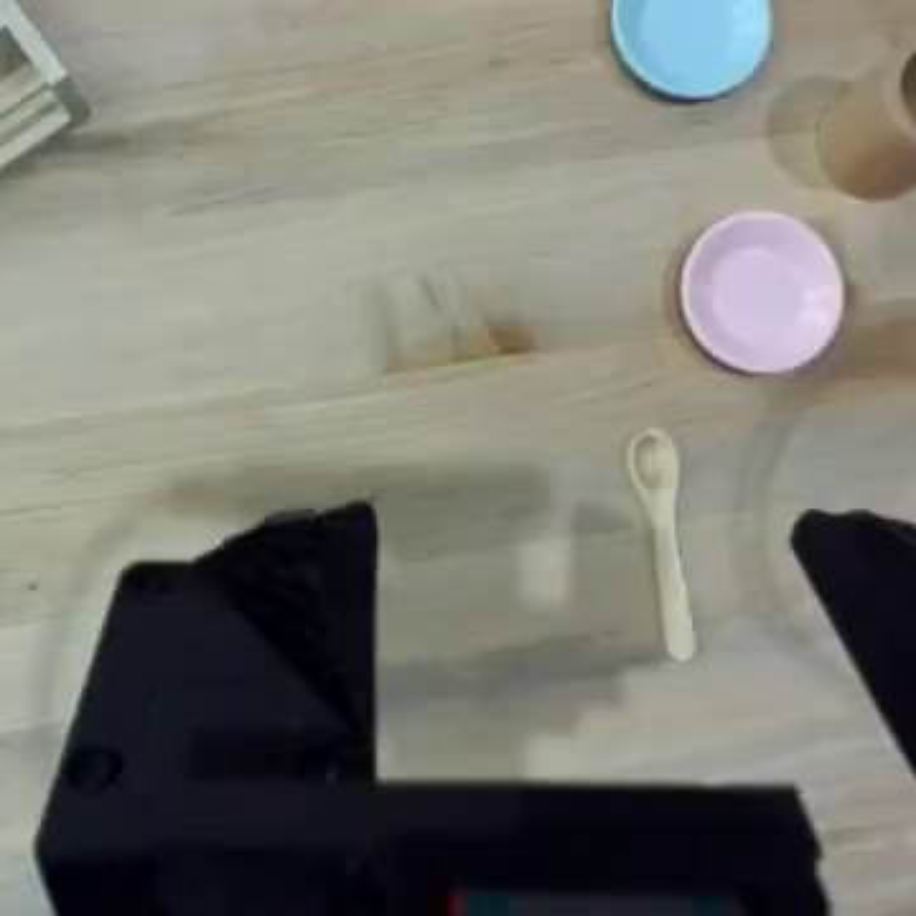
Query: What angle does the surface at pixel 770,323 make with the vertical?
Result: Approximately 86°.
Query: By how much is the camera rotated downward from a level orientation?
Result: Approximately 81°.
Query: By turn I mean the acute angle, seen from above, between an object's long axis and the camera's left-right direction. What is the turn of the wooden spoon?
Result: Approximately 86°.
